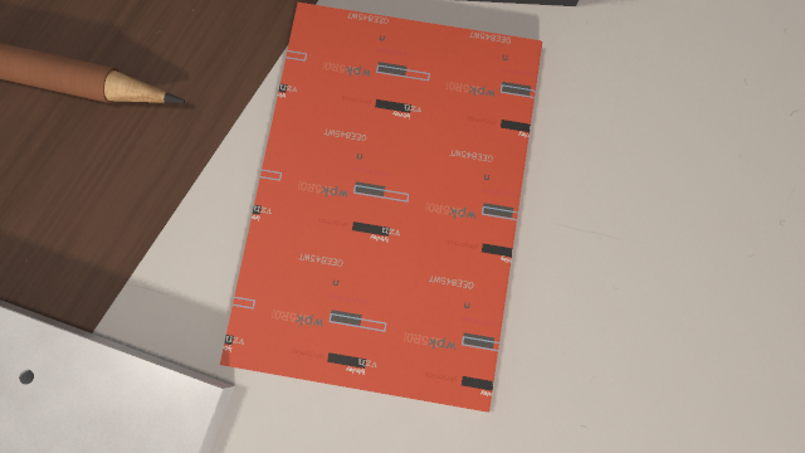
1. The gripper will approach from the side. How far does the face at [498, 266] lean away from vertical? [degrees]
90
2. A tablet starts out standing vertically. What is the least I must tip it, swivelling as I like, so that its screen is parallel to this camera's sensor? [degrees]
80
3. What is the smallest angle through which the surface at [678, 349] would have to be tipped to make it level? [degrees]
0
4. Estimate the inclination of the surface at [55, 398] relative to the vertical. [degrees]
90
